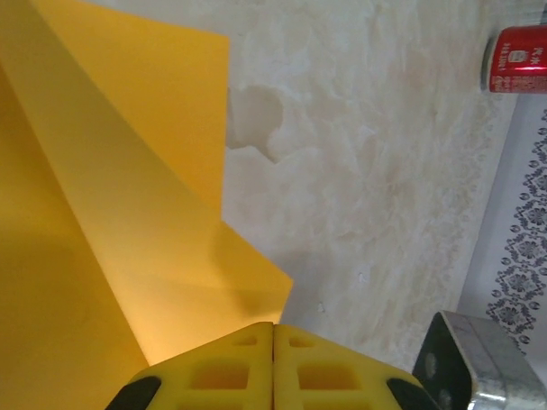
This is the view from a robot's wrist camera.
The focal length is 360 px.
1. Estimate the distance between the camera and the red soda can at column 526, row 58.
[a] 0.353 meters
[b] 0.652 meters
[a]
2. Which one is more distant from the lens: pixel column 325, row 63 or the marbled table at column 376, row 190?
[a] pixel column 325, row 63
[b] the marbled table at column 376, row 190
[b]
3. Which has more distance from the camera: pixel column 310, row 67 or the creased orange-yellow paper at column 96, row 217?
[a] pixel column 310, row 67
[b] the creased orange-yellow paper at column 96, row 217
[a]
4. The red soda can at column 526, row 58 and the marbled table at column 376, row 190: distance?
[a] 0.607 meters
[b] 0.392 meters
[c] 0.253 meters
[c]
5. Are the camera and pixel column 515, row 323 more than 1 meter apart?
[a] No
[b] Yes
[a]
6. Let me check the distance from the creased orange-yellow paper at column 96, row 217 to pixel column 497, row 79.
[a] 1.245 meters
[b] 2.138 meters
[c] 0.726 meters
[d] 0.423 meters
[d]
